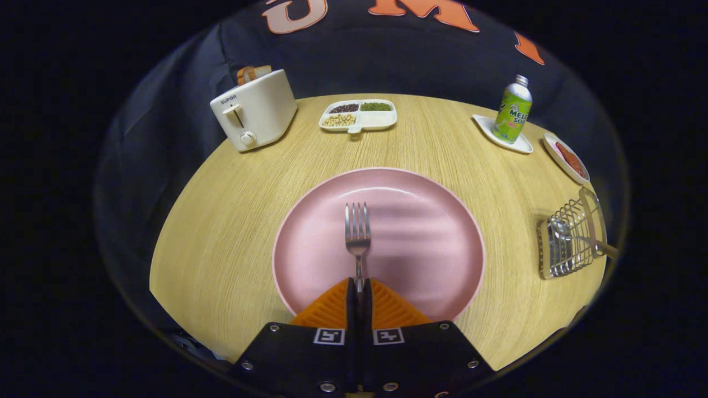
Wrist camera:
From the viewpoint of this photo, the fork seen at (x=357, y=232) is 18.9 centimeters away.
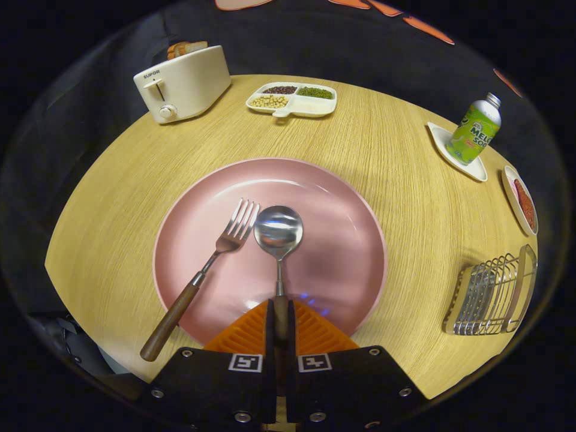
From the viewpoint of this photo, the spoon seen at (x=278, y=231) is 17.9 centimeters away.
